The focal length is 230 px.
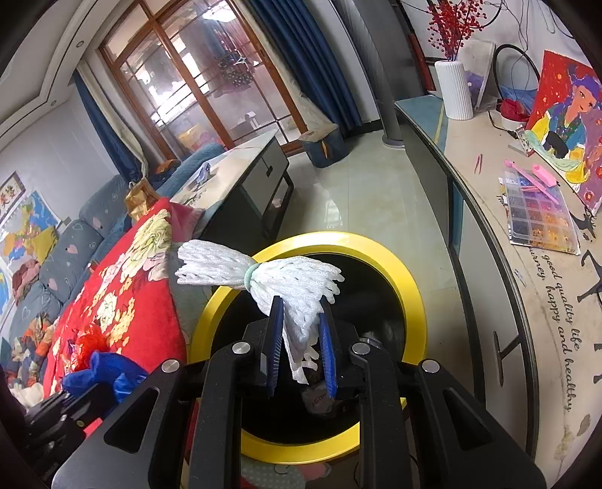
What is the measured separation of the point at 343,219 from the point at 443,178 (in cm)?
68.3

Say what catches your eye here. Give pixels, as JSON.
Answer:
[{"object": "white foam net", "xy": [278, 278]}, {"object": "long counter", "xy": [502, 276]}, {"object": "bin", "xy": [320, 399]}, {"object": "blue bag", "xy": [102, 372]}]

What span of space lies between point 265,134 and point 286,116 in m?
0.811

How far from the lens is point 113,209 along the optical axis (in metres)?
2.183

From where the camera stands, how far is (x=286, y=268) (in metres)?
0.131

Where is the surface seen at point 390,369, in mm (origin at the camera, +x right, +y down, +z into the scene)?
(30, 40, 64)

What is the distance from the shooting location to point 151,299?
0.262m

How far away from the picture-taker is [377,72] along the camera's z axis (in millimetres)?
1076

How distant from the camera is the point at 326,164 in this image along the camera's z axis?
1601 mm

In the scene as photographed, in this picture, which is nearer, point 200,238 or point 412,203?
point 200,238

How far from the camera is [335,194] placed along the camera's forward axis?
4.322ft

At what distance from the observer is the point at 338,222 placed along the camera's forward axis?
3.747 feet

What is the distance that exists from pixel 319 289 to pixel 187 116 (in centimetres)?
273.2

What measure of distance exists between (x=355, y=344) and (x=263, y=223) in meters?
1.095

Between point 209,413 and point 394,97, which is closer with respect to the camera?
point 209,413

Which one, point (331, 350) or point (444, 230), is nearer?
point (331, 350)

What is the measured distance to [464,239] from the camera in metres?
0.446

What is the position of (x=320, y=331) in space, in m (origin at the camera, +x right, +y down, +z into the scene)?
(0.010, 0.038, 0.100)
